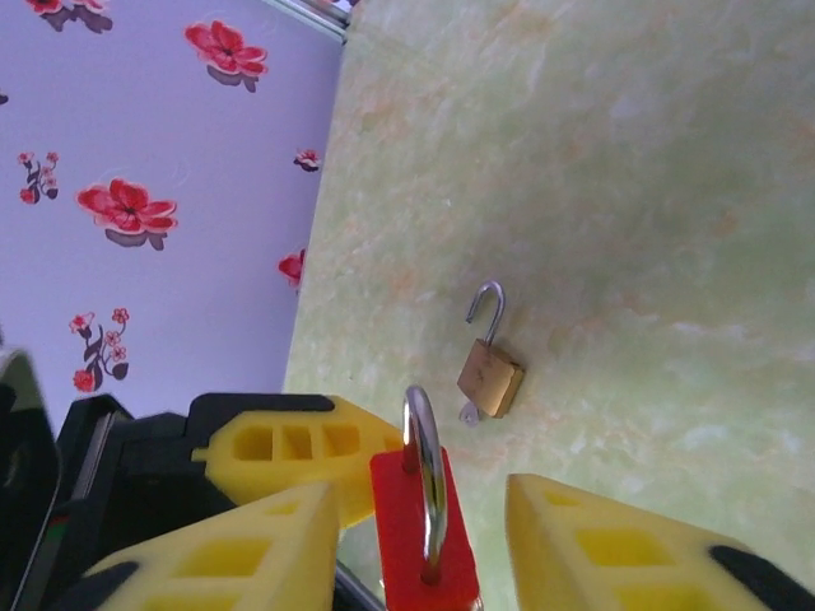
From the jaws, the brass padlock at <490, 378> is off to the right as seen in the photo.
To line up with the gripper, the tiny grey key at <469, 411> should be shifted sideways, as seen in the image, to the left.
